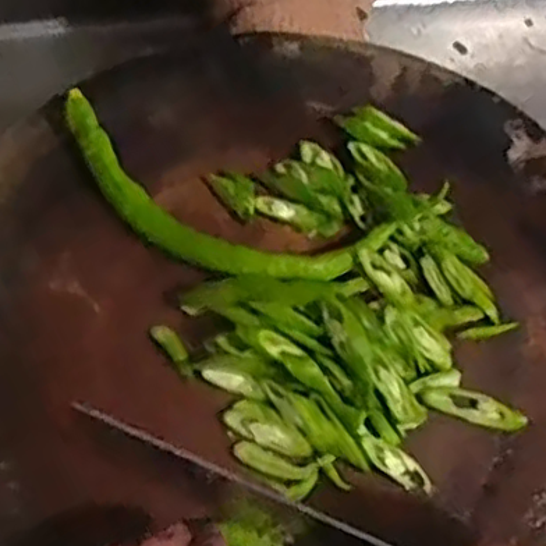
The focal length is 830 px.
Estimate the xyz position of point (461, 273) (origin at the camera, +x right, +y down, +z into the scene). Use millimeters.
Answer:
(104, 0, 467)

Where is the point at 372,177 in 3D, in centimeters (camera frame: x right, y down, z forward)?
(5.7, -5.6, 48.2)

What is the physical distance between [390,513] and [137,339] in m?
0.161

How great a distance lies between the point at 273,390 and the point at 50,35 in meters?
0.536

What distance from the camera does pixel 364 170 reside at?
1.589 ft

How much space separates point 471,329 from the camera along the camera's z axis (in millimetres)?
470

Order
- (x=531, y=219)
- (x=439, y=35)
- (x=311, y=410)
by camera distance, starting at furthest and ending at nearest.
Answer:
(x=439, y=35)
(x=531, y=219)
(x=311, y=410)

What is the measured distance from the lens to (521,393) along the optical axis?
464 mm

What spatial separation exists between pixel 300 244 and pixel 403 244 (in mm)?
59

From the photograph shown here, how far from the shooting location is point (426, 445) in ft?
1.480

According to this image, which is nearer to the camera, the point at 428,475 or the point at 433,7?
the point at 428,475

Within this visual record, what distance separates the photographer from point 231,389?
1.474 ft

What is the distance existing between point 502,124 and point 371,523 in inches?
9.89

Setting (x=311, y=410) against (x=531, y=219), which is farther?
(x=531, y=219)

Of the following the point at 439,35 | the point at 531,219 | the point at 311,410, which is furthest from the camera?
the point at 439,35

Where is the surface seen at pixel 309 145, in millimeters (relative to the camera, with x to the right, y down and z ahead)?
(22, -77, 495)

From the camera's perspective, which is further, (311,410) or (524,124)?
(524,124)

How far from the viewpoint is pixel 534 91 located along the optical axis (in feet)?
2.870

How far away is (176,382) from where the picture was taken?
17.74 inches

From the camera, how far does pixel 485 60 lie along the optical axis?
88.0 centimetres

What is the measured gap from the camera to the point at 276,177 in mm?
489

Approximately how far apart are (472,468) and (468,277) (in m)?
0.101

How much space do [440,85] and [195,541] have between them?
12.27 inches
